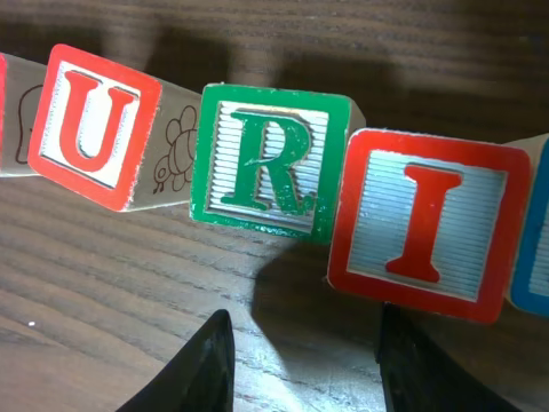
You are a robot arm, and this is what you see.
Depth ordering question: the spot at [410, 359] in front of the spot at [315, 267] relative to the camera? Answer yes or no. Yes.
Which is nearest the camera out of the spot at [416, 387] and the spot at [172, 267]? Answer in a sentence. The closer one is the spot at [416, 387].
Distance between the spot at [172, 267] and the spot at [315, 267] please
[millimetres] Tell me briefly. Looks like 45mm.
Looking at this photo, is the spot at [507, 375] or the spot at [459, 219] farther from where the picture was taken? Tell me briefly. The spot at [507, 375], I'd say.
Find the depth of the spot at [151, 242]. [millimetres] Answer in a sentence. It's about 117mm away.
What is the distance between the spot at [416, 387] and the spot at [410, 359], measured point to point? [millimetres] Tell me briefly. 5mm or so.
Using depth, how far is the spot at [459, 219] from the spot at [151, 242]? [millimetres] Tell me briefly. Best guess: 90mm.
